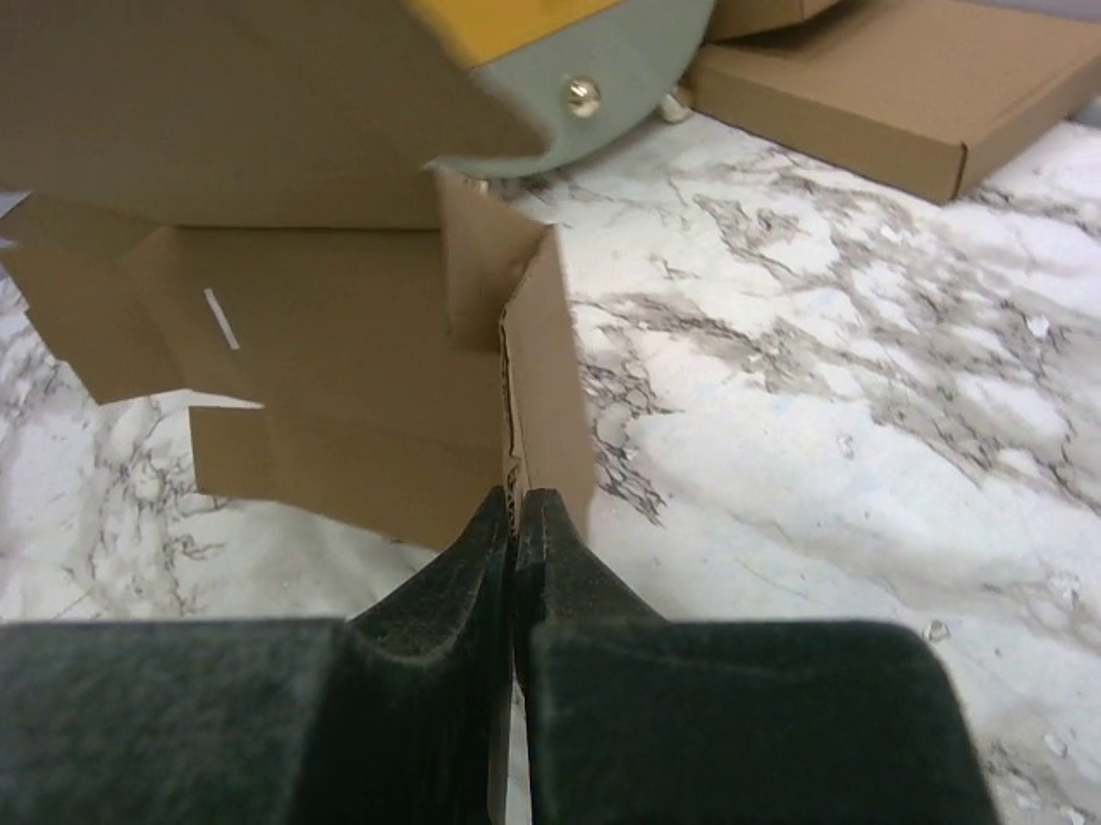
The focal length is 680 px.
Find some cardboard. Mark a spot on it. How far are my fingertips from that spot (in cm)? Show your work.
Where the fingertips would meet: pixel (522, 498), depth ≈ 14.9 cm
Cardboard: pixel (912, 93), depth ≈ 36.3 cm
Forward = object depth − fingertip depth = 36.3 − 14.9 = 21.4 cm
Right of the fingertips ≈ 20.1 cm
Down from the fingertips ≈ -19.3 cm
Straight-line distance = √(forward² + right² + down²) = √(21.4² + 20.1² + (-19.3)²) = 35.1 cm
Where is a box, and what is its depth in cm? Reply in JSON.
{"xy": [375, 437], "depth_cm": 25.6}
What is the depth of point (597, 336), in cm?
34.9
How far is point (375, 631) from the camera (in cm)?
7.4
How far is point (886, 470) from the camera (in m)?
0.264
